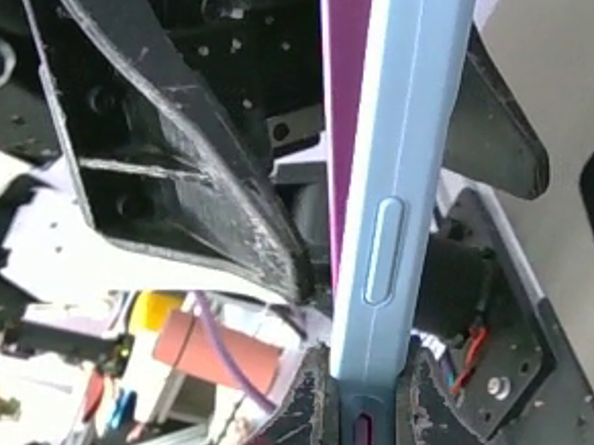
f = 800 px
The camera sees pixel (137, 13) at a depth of 0.197 metres.
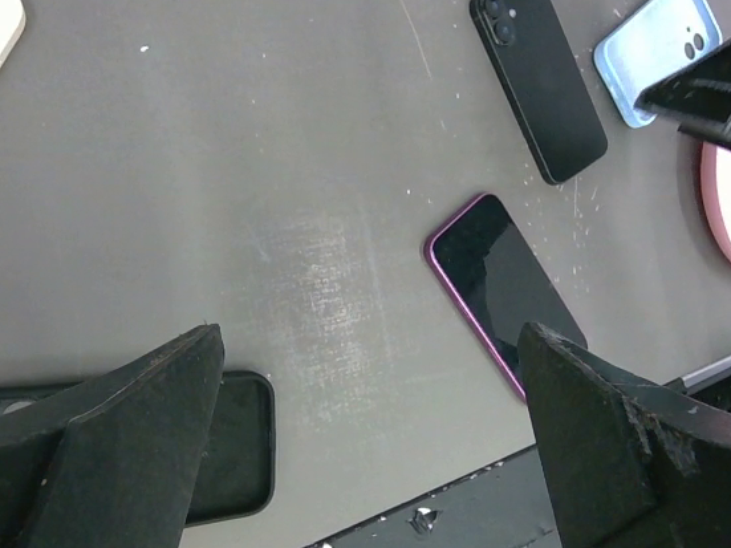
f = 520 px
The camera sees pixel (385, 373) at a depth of 0.321 metres.
